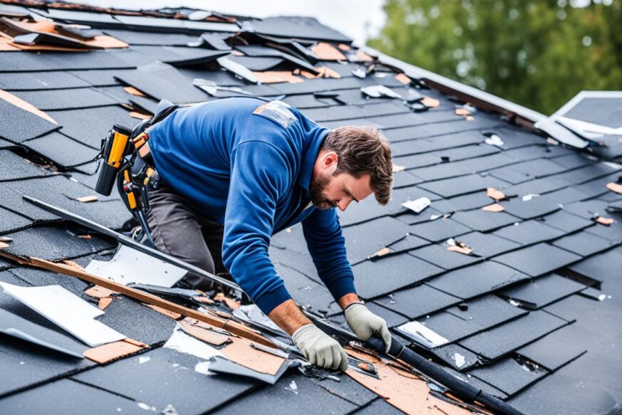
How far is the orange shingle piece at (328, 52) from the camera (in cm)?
655.1
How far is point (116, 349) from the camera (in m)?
1.992
